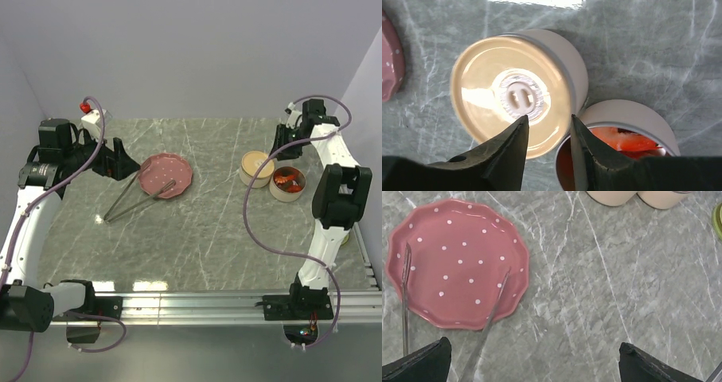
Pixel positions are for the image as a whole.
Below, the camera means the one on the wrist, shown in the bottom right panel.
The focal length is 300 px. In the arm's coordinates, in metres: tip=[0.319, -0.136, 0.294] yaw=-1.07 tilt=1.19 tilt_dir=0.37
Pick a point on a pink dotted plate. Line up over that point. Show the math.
Pink dotted plate: at (456, 262)
Going straight down, the gripper lands at: (478, 380)
Gap right in the image ≈ -0.046 m
Gap up in the image ≈ 0.164 m
Image right, in the arm's axes = (cos(yaw), sin(yaw)) = (cos(-1.07), sin(-1.07)) = (0.480, -0.877)
Image up, in the arm's axes = (-sin(yaw), cos(yaw)) = (0.877, 0.480)
Move = gap right × image right + gap up × image up = -0.046 × (0.480, -0.877) + 0.164 × (0.877, 0.480) = (0.122, 0.119) m
Goal = tip + move = (0.319, -0.136) + (0.122, 0.119) = (0.441, -0.017) m
Distance to move = √(0.122² + 0.119²) = 0.170 m
Lined up before the move (within 0.02 m)? 0.170 ≥ 0.02, so no
